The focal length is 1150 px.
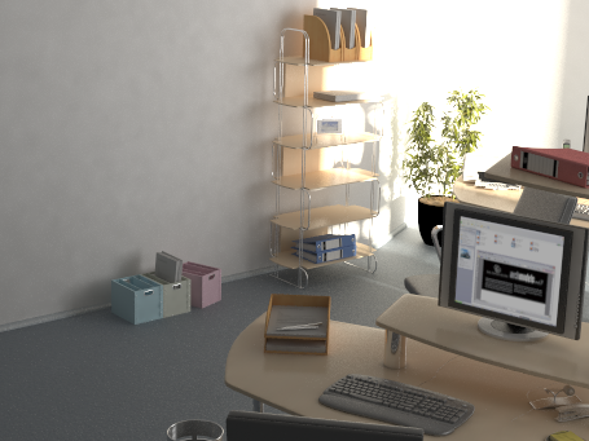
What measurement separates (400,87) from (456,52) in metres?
0.54

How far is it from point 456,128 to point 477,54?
0.72 m

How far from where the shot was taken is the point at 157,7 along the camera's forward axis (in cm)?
640

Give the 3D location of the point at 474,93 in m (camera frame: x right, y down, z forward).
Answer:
(1.22, -0.86, 7.75)

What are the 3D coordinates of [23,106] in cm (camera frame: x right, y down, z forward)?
(-141, -59, 603)

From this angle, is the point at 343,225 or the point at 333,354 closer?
the point at 333,354

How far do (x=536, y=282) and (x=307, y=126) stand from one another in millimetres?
3719

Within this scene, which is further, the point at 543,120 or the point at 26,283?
the point at 543,120

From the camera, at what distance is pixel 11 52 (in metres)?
5.92

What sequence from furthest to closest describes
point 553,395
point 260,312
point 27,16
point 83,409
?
1. point 260,312
2. point 27,16
3. point 83,409
4. point 553,395

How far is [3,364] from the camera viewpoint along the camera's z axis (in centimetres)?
579

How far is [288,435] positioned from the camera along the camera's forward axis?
282 cm

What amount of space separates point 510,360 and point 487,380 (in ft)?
0.84

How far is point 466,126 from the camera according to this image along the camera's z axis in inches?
309

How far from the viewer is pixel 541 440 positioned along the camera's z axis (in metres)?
3.45

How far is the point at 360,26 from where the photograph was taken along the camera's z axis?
698cm

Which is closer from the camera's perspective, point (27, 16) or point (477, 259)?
point (477, 259)

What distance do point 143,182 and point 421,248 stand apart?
2.23 metres

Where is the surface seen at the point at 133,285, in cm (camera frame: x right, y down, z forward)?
(-91, 37, 658)

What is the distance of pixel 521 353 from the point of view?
3.70 m

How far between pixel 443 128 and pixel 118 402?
11.6ft

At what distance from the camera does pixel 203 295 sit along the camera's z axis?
6646 mm

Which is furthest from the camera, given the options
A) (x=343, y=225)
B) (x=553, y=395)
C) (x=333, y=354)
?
(x=343, y=225)
